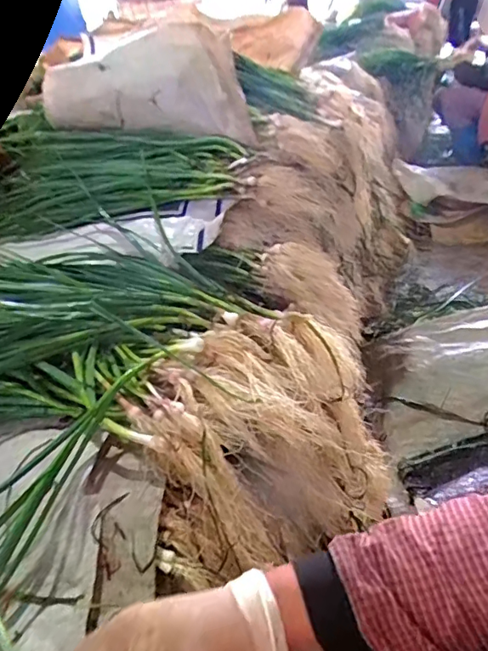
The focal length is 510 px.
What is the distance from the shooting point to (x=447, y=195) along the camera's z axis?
1803 millimetres

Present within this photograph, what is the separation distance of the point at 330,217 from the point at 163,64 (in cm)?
38.5

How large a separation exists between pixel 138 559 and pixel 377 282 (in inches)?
46.21

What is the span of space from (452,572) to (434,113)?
213.6cm

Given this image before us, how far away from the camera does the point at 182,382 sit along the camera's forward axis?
0.550 m

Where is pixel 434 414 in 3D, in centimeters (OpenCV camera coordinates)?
(38.8, 18.1, 104.2)

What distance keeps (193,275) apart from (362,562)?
551 millimetres

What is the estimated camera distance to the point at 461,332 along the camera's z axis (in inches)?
44.51

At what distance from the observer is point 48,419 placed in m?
0.598

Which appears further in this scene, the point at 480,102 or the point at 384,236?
the point at 480,102

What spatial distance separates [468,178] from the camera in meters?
1.831

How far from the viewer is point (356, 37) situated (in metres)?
1.965

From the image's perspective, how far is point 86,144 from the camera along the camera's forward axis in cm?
90.5

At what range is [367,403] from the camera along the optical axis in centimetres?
112.7

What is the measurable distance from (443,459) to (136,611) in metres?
0.802

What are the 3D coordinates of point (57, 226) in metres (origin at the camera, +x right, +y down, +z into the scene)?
(-0.306, -0.163, 0.841)

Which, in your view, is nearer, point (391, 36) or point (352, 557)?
point (352, 557)

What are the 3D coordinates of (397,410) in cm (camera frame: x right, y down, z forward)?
(32.2, 17.7, 107.5)

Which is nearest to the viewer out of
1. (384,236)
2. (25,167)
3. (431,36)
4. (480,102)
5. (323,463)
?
(323,463)

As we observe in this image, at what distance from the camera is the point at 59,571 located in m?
0.483

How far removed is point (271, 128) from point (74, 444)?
0.589 metres

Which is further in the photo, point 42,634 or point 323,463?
point 323,463

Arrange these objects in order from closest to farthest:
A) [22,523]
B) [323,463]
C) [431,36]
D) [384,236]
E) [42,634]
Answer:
[42,634], [22,523], [323,463], [384,236], [431,36]
